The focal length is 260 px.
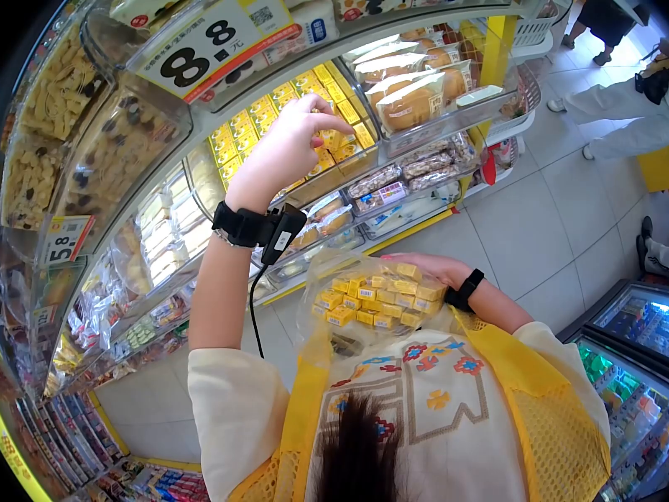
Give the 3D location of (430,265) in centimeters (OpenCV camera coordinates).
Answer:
(15.4, 2.2, 39.4)

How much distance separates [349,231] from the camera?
0.76 m

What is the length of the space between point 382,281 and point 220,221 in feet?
0.77

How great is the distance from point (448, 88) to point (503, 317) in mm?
368

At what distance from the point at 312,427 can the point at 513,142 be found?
1076 millimetres

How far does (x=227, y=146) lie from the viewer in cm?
36.9

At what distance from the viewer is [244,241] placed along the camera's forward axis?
9.72 inches

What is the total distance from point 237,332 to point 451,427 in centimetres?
24.6

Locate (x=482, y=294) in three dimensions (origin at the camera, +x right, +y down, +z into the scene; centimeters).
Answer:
(23.3, 6.8, 35.4)

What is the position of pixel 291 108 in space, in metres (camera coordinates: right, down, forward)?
(-0.050, -0.162, 0.258)

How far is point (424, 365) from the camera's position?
0.824 feet

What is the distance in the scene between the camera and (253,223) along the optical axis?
0.811 feet

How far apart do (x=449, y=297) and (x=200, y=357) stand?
1.336 feet

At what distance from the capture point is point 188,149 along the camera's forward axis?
0.19 metres

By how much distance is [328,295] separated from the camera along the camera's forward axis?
1.201ft

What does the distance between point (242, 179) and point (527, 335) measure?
1.365 ft

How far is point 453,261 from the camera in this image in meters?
0.39

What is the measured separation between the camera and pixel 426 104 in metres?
0.26
